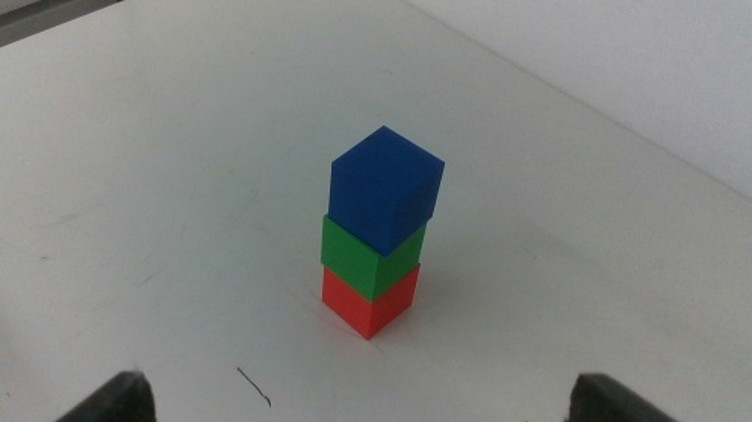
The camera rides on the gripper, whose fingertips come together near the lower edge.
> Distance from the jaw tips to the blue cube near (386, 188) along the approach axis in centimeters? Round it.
about 28 centimeters
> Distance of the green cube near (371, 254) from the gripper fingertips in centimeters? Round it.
about 32 centimeters
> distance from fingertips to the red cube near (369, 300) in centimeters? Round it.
about 36 centimeters
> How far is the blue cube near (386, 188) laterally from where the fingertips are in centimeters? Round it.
3 centimeters to the right
